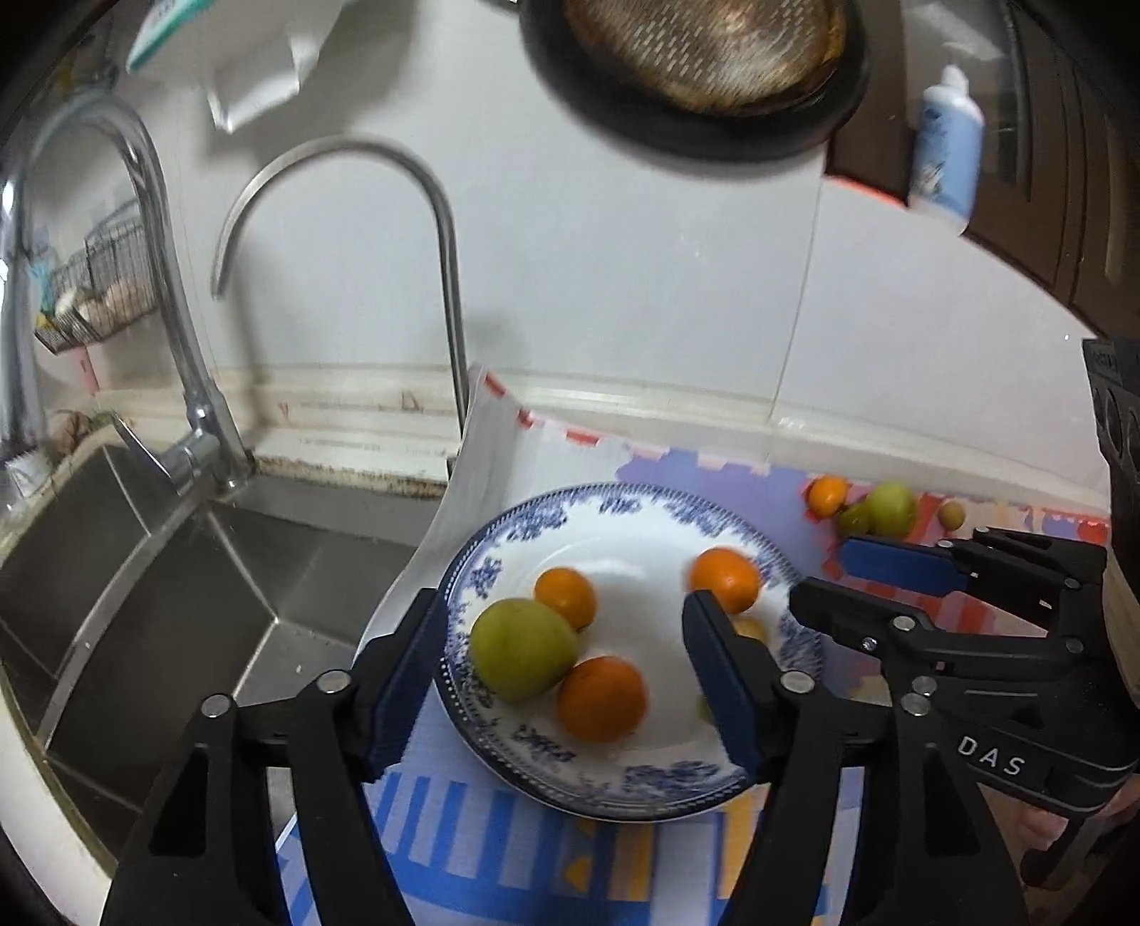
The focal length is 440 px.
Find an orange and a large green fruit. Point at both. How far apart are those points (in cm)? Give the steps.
Orange: at (603, 699), depth ~ 16.9 cm
Large green fruit: at (524, 644), depth ~ 17.9 cm
Difference across the image ~ 4.0 cm
Depth difference = 17.9 - 16.9 = 1.0 cm
Straight-line distance = sqrt(difference across the image**2 + depth difference**2) = sqrt(4.0**2 + 1.0**2) = 4.1 cm
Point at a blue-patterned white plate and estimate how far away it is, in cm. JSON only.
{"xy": [635, 541], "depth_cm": 28.2}
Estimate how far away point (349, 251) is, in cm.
29.2
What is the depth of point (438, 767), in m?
0.17
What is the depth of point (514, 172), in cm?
24.3
